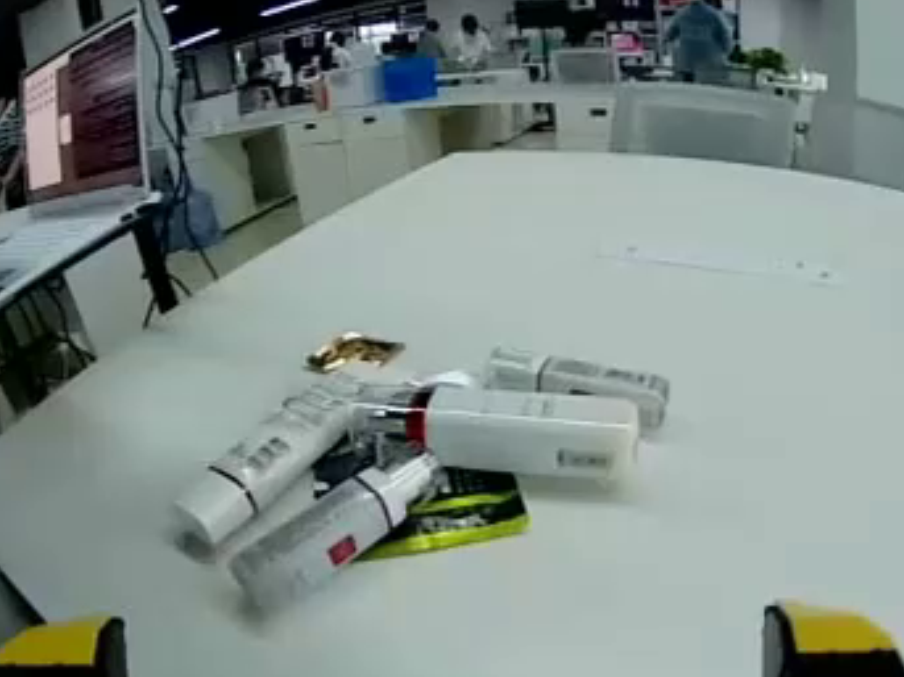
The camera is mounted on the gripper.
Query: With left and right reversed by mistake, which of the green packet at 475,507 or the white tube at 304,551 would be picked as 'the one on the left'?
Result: the green packet
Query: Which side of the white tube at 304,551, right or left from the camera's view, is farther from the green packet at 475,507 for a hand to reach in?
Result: left
